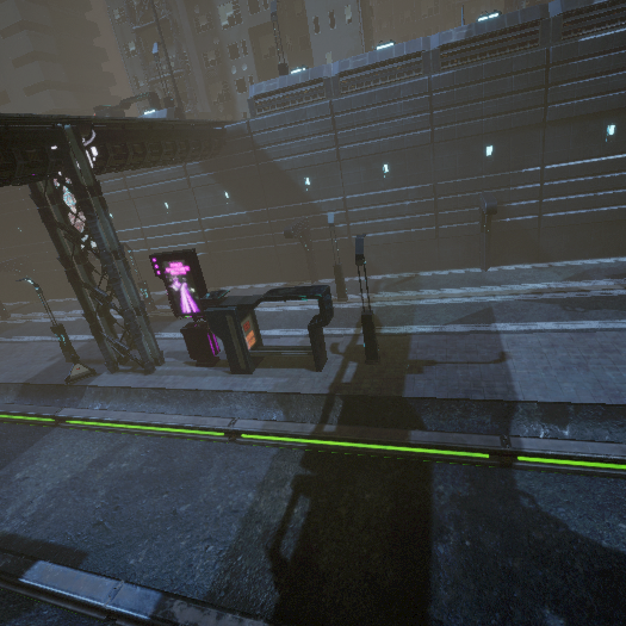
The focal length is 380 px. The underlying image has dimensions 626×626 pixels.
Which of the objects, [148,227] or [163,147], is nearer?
[163,147]

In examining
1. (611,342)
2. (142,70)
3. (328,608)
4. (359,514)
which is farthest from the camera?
(142,70)

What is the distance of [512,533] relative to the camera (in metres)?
10.3

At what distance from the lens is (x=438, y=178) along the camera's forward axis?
24.6 m

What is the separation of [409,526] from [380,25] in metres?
63.8

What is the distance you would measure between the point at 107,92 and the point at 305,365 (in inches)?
2306

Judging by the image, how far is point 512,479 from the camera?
38.7ft

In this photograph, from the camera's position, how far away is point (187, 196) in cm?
3024

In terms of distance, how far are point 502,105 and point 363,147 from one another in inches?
321

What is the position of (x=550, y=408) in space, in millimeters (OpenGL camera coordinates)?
(8043, -3238, -13096)

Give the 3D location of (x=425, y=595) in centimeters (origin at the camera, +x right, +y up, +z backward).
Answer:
(270, -683, -926)

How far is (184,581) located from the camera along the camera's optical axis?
1056 centimetres

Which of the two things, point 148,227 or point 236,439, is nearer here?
point 236,439

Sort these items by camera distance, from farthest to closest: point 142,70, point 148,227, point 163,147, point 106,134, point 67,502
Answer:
1. point 142,70
2. point 148,227
3. point 163,147
4. point 106,134
5. point 67,502

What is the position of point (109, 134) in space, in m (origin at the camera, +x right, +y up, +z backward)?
(-9.36, 8.20, -17.33)

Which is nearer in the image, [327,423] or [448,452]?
[448,452]

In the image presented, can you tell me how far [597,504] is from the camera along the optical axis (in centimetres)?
1063

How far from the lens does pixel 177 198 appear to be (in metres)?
30.6

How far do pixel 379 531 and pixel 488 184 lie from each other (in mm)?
21095

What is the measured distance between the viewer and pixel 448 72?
72.2ft

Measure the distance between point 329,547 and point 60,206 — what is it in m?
19.0

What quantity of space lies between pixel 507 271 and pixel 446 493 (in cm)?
1737

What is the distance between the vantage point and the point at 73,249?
1803 centimetres
